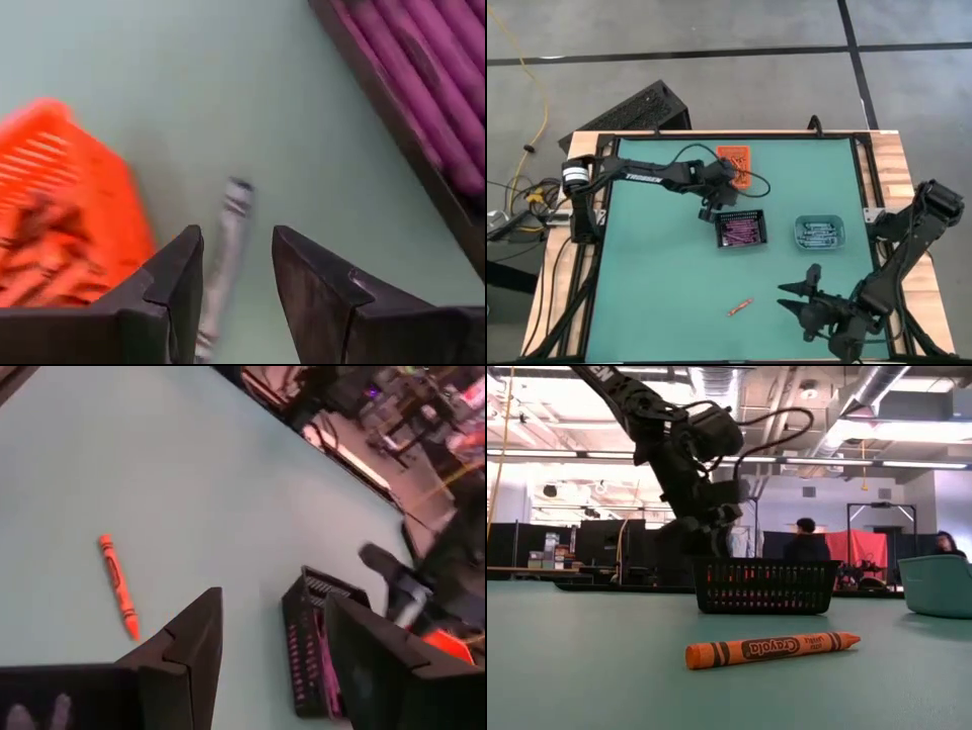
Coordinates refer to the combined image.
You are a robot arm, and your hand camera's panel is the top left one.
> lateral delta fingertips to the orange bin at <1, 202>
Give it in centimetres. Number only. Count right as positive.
-12.9
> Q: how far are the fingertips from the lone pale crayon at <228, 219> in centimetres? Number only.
5.7
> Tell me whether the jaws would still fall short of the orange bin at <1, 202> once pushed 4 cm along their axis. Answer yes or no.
Yes
